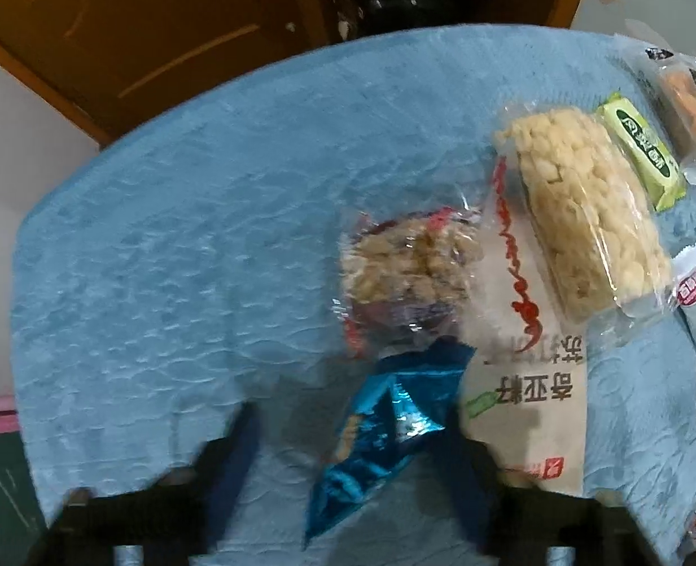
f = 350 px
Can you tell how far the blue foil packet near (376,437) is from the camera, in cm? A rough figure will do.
Approximately 9 cm.

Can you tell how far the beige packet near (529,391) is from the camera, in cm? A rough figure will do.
Approximately 11 cm.

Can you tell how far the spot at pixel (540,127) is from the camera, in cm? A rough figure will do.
Approximately 10 cm.

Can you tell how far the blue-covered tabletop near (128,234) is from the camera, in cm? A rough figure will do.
Approximately 16 cm.

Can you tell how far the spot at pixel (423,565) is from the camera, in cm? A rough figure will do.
Approximately 10 cm.

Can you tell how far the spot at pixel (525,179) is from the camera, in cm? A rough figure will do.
Approximately 11 cm.

